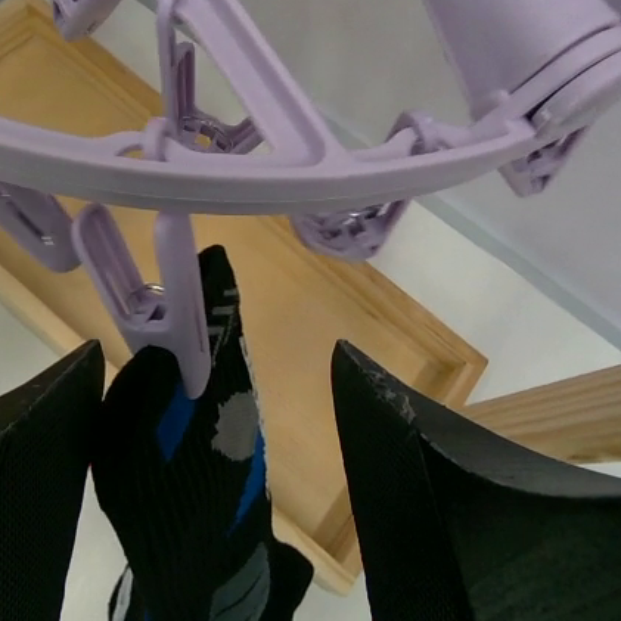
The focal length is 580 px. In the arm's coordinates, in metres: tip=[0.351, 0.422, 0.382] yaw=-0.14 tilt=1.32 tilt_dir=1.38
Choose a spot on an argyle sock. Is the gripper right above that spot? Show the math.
Argyle sock: pixel (179, 462)
Where the gripper would land: (134, 482)
Gap right in the picture ≈ -0.009 m (as if seen from straight overhead; perspective puts the point's pixel right of the landing spot)
Gap up in the picture ≈ -0.029 m (as if seen from straight overhead; perspective puts the point's pixel above the landing spot)
Picture right, in the arm's axes = (cos(yaw), sin(yaw)) = (cos(-0.14), sin(-0.14)) = (0.990, -0.140)
Picture up, in the arm's axes = (-sin(yaw), cos(yaw)) = (0.140, 0.990)
Move = gap right · picture right + gap up · picture up = -0.009 · (0.990, -0.140) + (-0.029) · (0.140, 0.990) = (-0.013, -0.027) m
Goal = tip + move = (0.351, 0.422) + (-0.013, -0.027) = (0.338, 0.395) m
Distance to move = √((-0.013)² + (-0.027)²) = 0.030 m
Lined up (within 0.02 m)? 0.030 ≥ 0.02, so no
